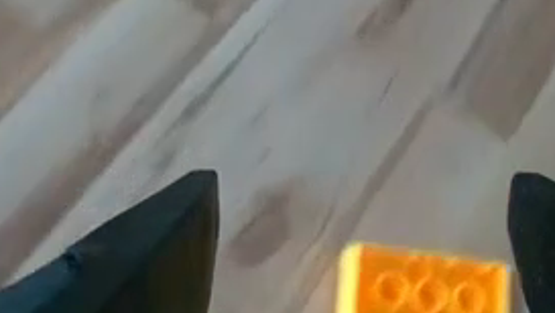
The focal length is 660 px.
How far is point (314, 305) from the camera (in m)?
0.265
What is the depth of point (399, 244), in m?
0.281
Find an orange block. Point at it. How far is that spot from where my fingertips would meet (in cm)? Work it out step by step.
Where the fingertips would meet: at (376, 206), depth ≈ 11.0 cm
Orange block: at (429, 297), depth ≈ 25.5 cm
Forward = object depth - fingertip depth = 25.5 - 11.0 = 14.5 cm
Right of the fingertips ≈ 3.4 cm
Down from the fingertips ≈ 6.1 cm
Total distance = √(forward² + right² + down²) = √(14.5² + 3.4² + 6.1²) = 16.1 cm
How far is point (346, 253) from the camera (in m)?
0.256
